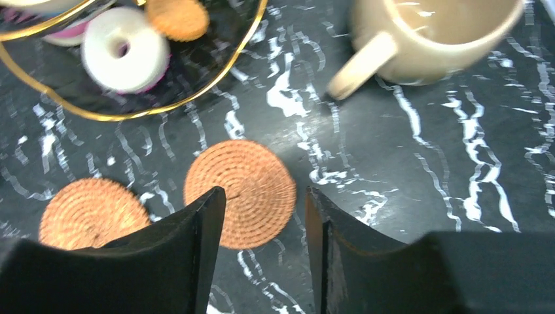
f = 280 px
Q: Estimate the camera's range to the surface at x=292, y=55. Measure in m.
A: 0.255
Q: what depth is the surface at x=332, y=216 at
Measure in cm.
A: 9.9
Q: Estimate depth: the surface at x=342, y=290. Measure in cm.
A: 6.6
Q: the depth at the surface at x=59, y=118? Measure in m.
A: 0.267
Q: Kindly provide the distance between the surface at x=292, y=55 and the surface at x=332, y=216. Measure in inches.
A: 7.6
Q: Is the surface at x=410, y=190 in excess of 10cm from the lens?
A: yes
